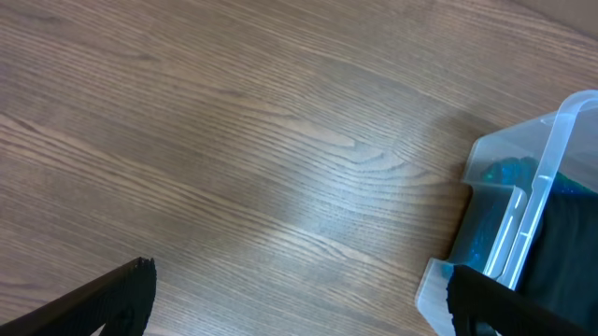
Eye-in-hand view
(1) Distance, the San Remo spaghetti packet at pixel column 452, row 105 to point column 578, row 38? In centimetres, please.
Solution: I can't answer that: there isn't a San Remo spaghetti packet in the photo.
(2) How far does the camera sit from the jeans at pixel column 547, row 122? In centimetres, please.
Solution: I don't see the jeans anywhere in the frame.
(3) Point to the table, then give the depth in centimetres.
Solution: column 234, row 140, 35.7 cm
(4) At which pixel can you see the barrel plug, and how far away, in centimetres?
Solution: I don't see a barrel plug.
